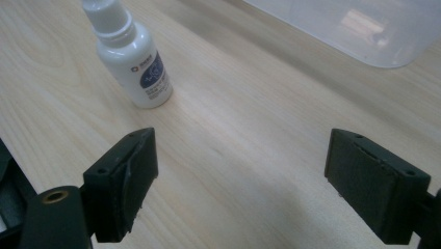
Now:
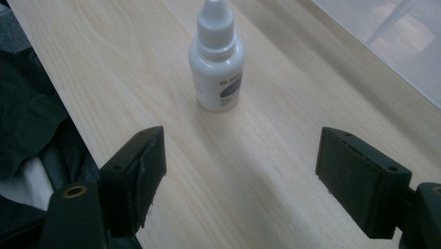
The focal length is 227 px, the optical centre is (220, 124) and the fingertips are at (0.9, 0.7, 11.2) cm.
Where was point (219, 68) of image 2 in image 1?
[128, 54]
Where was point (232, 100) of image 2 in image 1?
[160, 91]
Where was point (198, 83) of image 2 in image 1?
[116, 77]
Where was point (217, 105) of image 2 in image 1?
[146, 99]
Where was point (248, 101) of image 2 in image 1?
[181, 92]
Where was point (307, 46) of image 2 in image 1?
[234, 34]
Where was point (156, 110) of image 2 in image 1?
[91, 118]
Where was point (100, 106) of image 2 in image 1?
[34, 125]
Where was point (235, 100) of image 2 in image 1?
[164, 91]
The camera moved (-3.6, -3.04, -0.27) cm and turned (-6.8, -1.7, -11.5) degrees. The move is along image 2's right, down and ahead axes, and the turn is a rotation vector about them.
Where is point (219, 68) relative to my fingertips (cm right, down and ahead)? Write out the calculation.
Same point in image 1: (128, 54)
Lens distortion: small
With the camera's turn undone = (128, 54) rotated by (6.8, 1.7, 11.5) degrees = (150, 7)
Parallax in x = 150 - 219 = -69 px
Pixels from centre = 150 - 220 = -70 px
Depth = (focal length * move right - pixels from centre * move ahead) / parallax = (227 * (-3.6) - (-70) * (-0.27)) / (-69) = (-817.2 - 18.9) / (-69) = -836.1 / (-69) = 12.1 cm
Right of the camera = (x - centre x) * depth / focal length = (219 - 220) * 12.1 / 227 = -0.1 cm
Down from the camera = (y - centre y) * depth / focal length = (68 - 124) * 12.1 / 227 = -3.0 cm
From the fingertips = (right, down, depth) - fingertips = (-0.1, -3.0, 12.1) - (0.9, 0.7, 11.2) = (-1.0, -3.7, 0.9) cm
Would the fingertips close on that exact spot? no
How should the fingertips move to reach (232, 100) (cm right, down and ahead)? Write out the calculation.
Same point in image 1: (160, 91)
Lens distortion: small
With the camera's turn undone = (160, 91) rotated by (6.8, 1.7, 11.5) degrees = (176, 52)
Parallax in x = 176 - 232 = -56 px
Pixels from centre = 176 - 220 = -44 px
Depth = (focal length * move right - pixels from centre * move ahead) / parallax = (227 * (-3.6) - (-44) * (-0.27)) / (-56) = (-817.2 - 11.88) / (-56) = -829.08 / (-56) = 14.8 cm
Right of the camera = (x - centre x) * depth / focal length = (232 - 220) * 14.8 / 227 = 0.8 cm
Down from the camera = (y - centre y) * depth / focal length = (100 - 124) * 14.8 / 227 = -1.6 cm
From the fingertips = (right, down, depth) - fingertips = (0.8, -1.6, 14.8) - (0.9, 0.7, 11.2) = (-0.1, -2.3, 3.6) cm
Would the fingertips close on that exact spot? no
